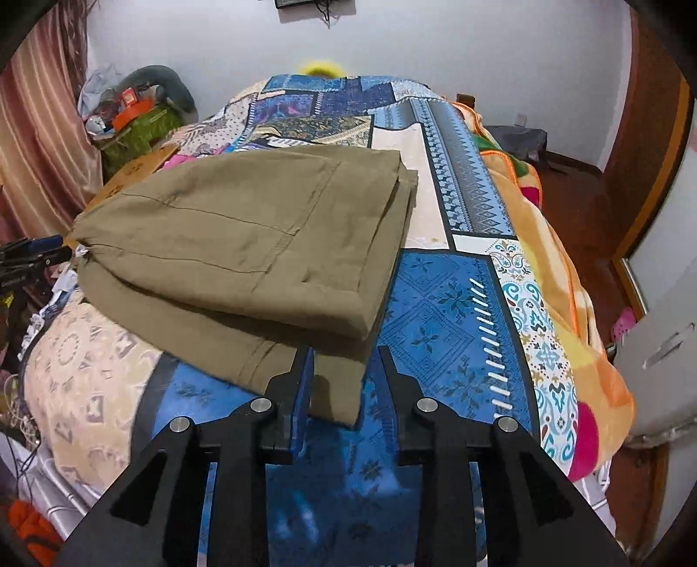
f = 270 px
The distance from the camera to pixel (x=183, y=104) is 1200 mm.
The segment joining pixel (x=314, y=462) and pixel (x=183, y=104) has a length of 1941 mm.
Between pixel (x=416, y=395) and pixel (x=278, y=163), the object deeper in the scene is pixel (x=278, y=163).
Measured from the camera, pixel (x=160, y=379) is 123 mm away.
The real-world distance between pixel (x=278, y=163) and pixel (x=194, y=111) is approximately 1757 mm.
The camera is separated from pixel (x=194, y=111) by 1315 mm.
